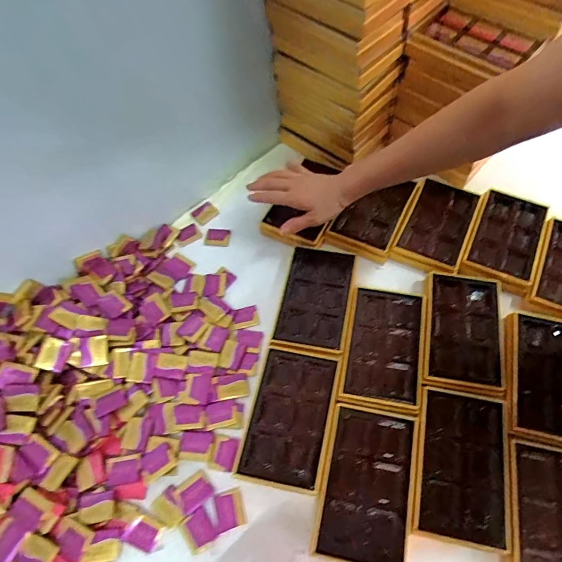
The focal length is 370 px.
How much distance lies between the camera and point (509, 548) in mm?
363

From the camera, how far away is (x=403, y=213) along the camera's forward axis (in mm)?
593

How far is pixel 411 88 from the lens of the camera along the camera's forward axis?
0.599 meters

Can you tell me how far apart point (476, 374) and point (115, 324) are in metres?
0.492

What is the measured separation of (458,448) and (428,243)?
0.976ft

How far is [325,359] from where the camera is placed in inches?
19.42

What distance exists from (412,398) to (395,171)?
29.2cm

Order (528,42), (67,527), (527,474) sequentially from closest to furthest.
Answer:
(527,474), (67,527), (528,42)

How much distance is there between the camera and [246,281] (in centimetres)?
60.1

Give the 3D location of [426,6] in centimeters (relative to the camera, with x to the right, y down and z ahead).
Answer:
(21.6, -40.2, 55.1)

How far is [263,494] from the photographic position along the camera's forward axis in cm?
44.1

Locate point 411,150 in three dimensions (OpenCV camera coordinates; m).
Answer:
(0.163, -0.160, 0.458)

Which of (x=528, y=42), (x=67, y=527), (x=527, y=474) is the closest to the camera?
(x=527, y=474)

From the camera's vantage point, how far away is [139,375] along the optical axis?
0.516m

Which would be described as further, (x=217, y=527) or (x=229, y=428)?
(x=229, y=428)

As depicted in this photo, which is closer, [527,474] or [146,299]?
[527,474]

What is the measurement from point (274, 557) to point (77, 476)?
25.9 cm

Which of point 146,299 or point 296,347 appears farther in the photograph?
point 146,299

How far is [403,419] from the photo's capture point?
0.444 m

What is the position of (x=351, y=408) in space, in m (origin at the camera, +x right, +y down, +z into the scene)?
(0.089, 0.161, 0.456)

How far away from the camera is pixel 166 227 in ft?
2.112

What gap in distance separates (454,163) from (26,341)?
58.9 centimetres

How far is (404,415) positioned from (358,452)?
0.239ft
